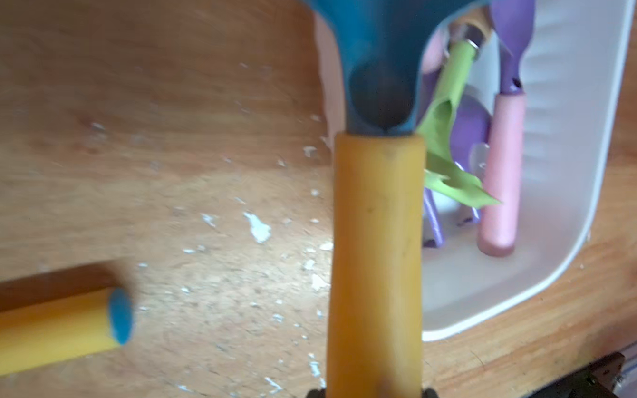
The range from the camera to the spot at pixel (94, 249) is 16.4 centimetres.
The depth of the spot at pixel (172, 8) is 15.2 centimetres.
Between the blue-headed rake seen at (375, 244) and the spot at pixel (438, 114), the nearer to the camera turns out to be the blue-headed rake seen at (375, 244).
